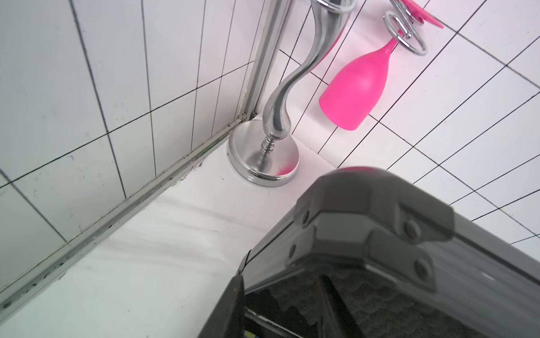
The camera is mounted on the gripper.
For this image, determine the depth of the spot at pixel [130, 270]. [cm] No need to be exact. Leave out the unit.

26

From this vantage point, how far off is the spot at pixel [322, 307]? [cm] No need to be exact. Leave out the unit.

8

What's the depth of the spot at pixel [74, 159] in this frame? [cm] No need to be exact. Leave out the unit.

22

Which one is deeper in the image, the spot at pixel [113, 254] or the spot at pixel [234, 315]?

spot at pixel [113, 254]

How far does the camera sit from the spot at pixel [92, 253]? [cm] No need to be exact. Leave out the unit.

26

